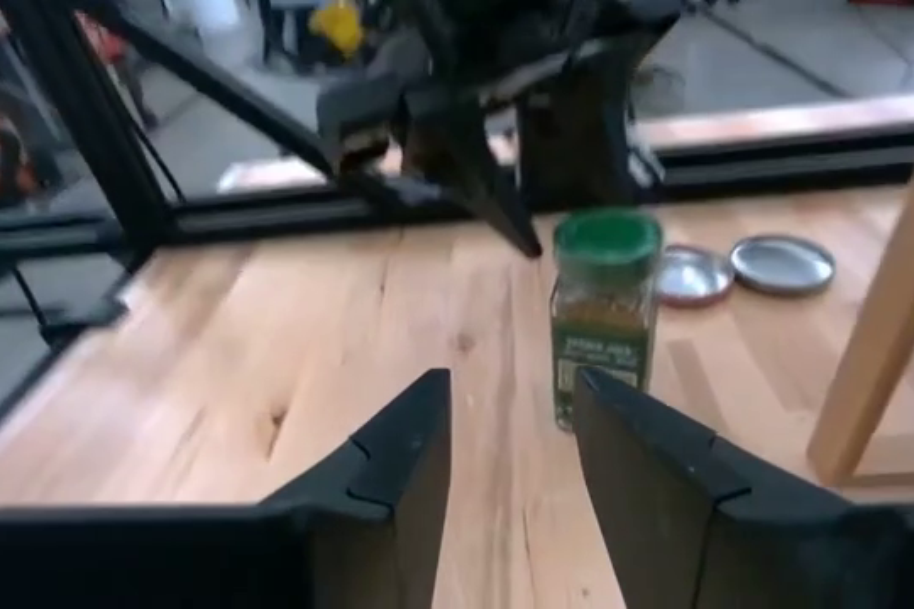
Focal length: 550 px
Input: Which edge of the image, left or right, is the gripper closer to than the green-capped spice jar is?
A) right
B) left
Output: B
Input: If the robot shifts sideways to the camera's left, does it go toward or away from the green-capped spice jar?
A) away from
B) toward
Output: A
